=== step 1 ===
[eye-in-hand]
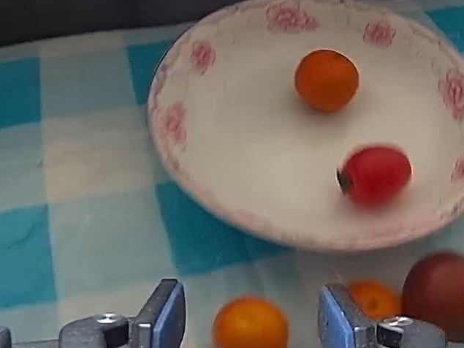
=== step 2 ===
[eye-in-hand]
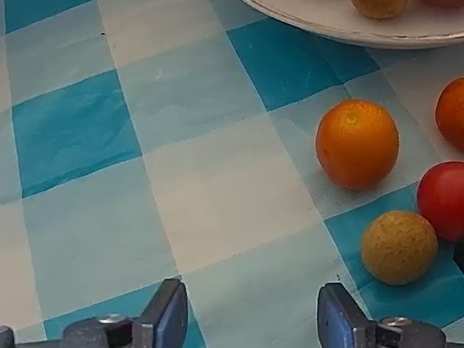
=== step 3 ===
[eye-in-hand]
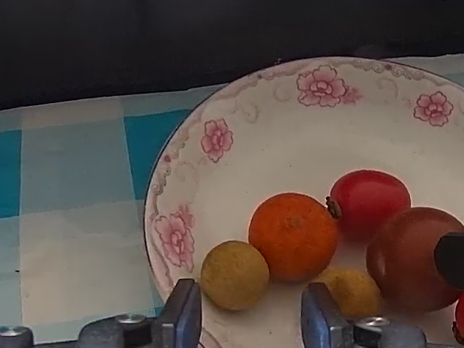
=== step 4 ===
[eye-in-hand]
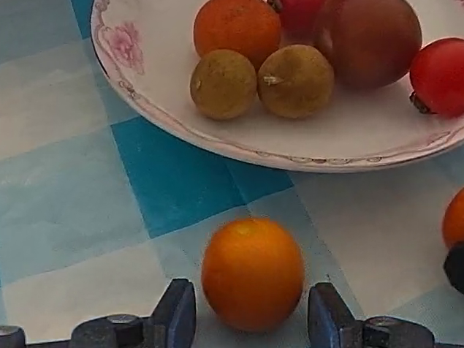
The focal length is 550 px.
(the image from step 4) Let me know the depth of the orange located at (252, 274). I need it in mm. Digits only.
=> 143
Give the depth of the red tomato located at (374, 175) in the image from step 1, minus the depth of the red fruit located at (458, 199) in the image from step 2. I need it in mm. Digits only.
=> 74
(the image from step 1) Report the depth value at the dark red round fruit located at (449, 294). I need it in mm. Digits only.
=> 206
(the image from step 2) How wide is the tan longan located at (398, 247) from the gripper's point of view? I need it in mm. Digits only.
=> 26
